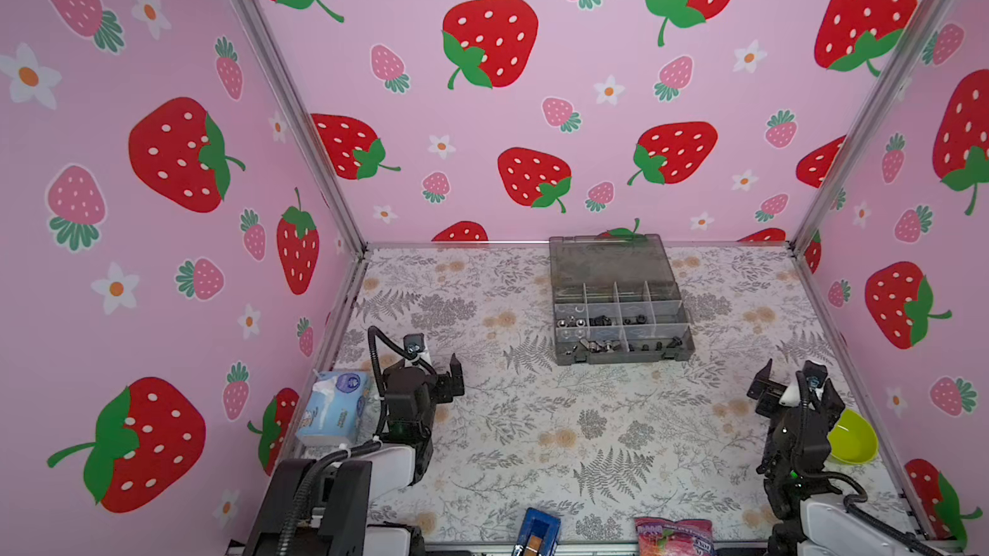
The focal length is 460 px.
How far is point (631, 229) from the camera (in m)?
1.240
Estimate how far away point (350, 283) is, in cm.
121.0
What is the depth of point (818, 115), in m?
1.001
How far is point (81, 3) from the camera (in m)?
0.542
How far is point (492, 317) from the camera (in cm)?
108.9
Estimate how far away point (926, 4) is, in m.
0.813
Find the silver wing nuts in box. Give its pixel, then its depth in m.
(596, 345), 1.023 m
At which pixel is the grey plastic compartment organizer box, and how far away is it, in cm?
(619, 298), 115.2 cm
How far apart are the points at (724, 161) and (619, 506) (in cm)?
78.6
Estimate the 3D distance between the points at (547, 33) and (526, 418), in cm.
74.8
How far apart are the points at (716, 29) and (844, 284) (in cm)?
64.8
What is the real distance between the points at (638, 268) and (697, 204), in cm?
22.1
